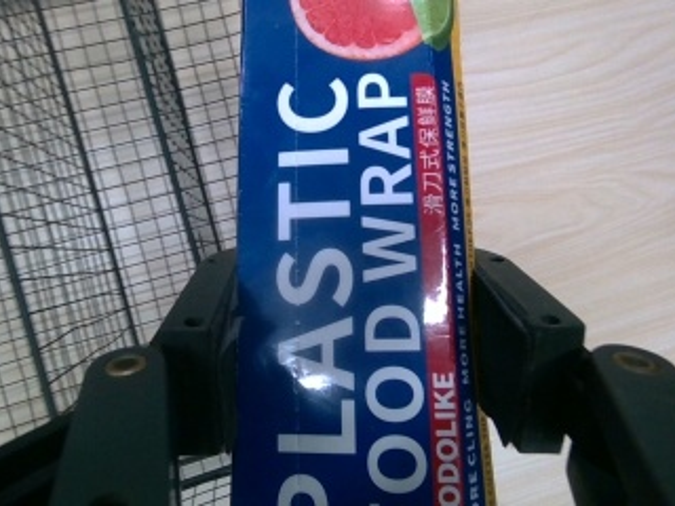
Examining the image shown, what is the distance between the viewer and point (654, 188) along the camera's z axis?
39.9cm

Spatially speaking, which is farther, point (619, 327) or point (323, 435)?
point (619, 327)

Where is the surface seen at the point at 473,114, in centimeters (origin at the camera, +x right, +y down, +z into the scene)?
(10.6, -10.9, 36.7)

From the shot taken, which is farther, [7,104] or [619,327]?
[619,327]

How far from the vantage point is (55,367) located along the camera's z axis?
0.307 m

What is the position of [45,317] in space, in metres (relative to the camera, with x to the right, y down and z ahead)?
(-0.204, 0.045, 0.305)

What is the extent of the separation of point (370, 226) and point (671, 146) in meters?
0.434

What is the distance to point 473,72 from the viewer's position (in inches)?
14.42

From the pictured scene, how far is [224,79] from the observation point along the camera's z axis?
325 mm

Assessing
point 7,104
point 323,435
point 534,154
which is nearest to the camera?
point 323,435

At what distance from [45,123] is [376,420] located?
331 millimetres

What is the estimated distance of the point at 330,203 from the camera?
79 millimetres

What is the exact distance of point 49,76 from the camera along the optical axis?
0.990 ft

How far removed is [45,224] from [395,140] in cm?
30.9

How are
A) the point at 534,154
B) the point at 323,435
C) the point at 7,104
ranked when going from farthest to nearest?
1. the point at 534,154
2. the point at 7,104
3. the point at 323,435

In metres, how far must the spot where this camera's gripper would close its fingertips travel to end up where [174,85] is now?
0.264

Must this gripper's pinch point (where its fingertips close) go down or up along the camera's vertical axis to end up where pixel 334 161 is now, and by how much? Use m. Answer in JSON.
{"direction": "up", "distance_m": 0.024}

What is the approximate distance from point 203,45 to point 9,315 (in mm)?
233

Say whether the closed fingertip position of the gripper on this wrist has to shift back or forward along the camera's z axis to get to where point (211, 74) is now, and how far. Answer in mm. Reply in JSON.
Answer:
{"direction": "forward", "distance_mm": 209}

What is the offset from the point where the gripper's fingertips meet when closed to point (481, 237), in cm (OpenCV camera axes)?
(11.1, -2.0, 25.5)

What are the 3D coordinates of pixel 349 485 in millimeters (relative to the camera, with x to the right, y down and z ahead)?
(2, 37, 73)

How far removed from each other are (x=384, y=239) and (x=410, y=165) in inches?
0.54

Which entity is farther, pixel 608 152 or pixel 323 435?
pixel 608 152

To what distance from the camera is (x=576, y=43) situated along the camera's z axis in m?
0.384

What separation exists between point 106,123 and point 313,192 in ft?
0.951

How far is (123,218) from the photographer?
313 mm

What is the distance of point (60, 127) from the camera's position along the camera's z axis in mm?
304
